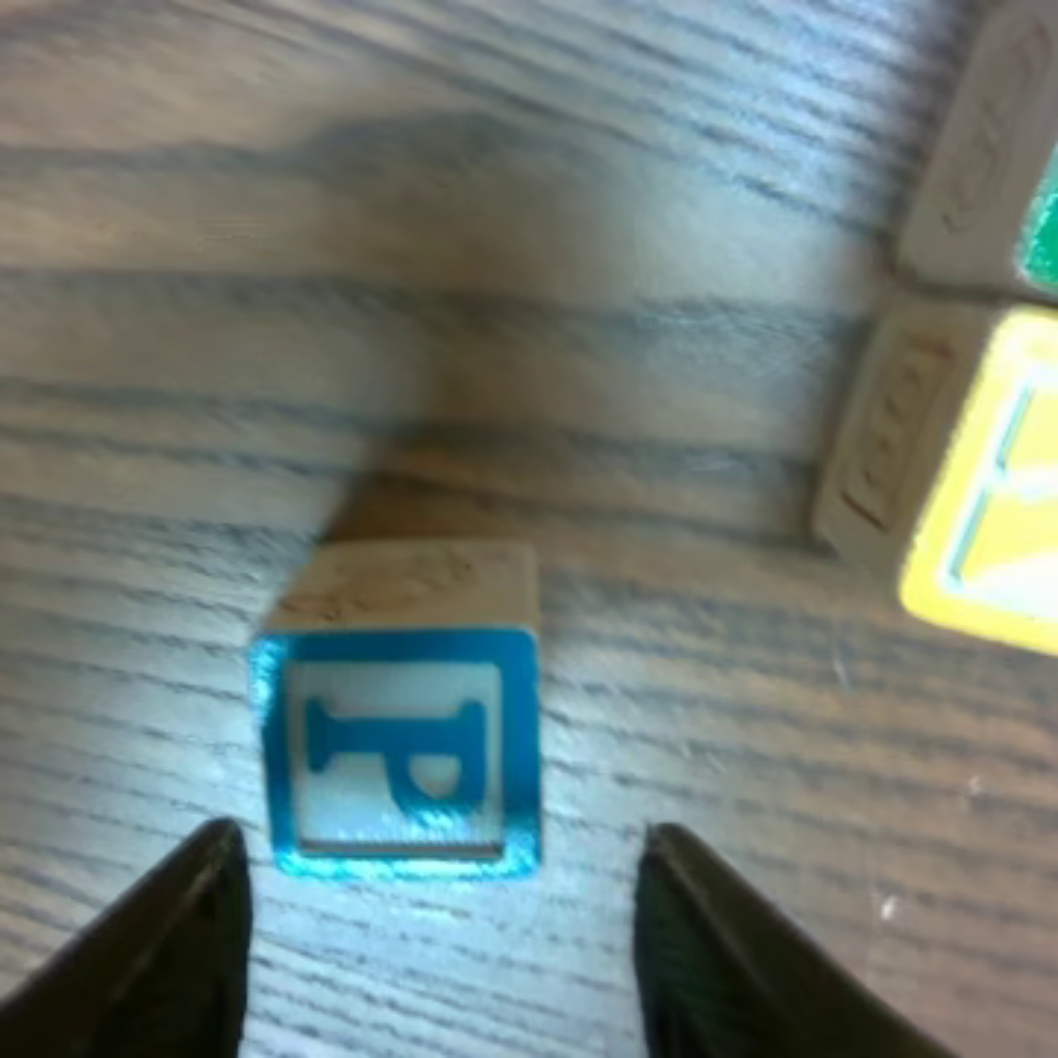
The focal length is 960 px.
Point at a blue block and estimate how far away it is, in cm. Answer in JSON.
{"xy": [398, 709], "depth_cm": 8.9}
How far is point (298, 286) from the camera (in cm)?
11.7
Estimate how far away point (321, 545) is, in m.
0.126
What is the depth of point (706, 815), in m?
0.132
